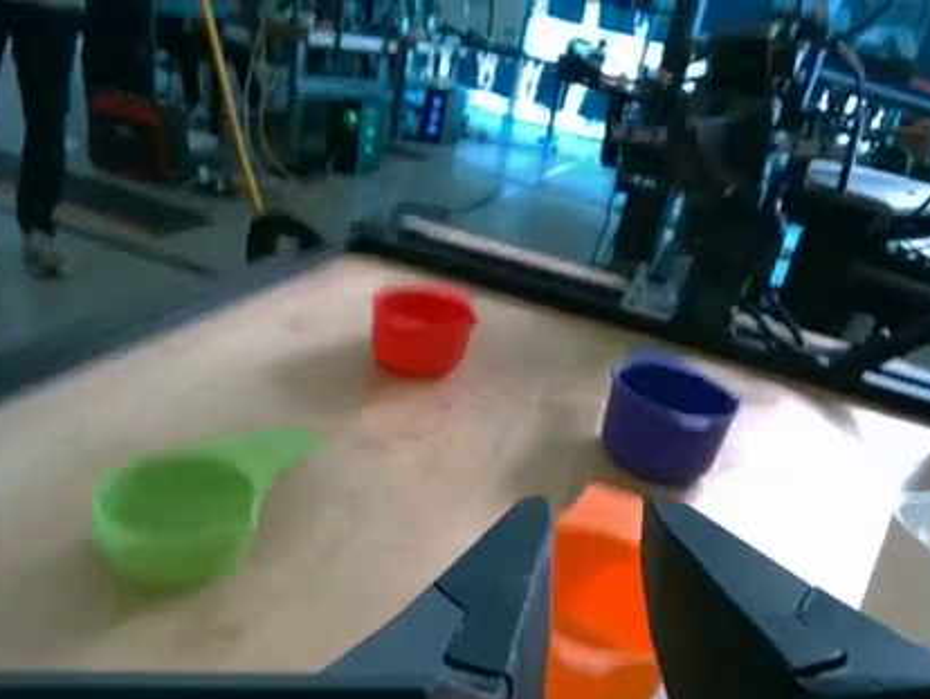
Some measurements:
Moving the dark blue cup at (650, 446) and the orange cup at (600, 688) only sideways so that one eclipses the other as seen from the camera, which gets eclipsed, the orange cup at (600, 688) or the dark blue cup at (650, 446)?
The dark blue cup.

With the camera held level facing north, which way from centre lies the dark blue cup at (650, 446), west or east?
East.

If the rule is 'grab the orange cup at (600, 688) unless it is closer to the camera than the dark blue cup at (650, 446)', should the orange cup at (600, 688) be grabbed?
No.

